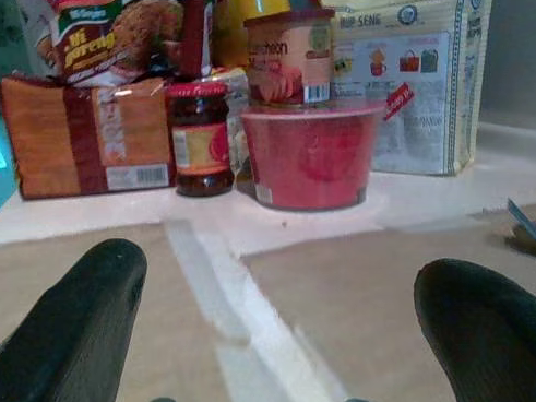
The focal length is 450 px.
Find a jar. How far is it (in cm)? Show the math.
Location: (199, 108)
Opposite edges: (196, 83), (204, 196)
Apparent size = sqrt((204 - 196)**2 + (196 - 83)**2) = 113 px
True size ~ 10.6 cm
Distance = focal length * true size / apparent size = 450 * 10.6 / 113 = 42.2 cm
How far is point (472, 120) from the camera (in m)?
0.469
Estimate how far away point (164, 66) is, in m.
0.446
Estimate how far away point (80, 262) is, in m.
0.088
